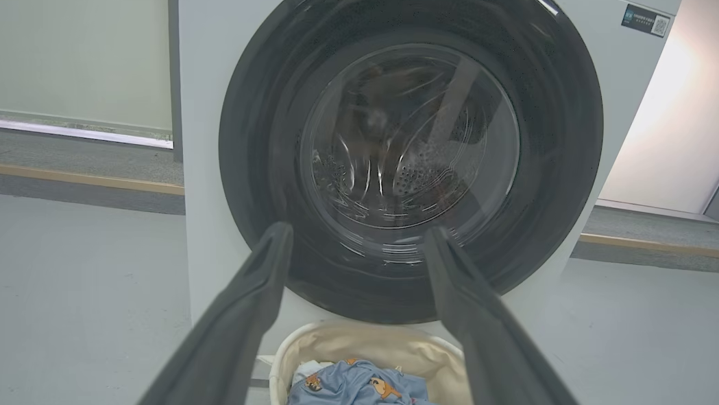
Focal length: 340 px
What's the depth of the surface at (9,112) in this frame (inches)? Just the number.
48.6
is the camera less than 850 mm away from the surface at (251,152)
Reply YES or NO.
YES.
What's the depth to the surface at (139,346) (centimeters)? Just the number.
70.8
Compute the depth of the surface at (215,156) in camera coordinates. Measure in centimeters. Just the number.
44.5
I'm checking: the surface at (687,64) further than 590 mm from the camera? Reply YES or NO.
YES.
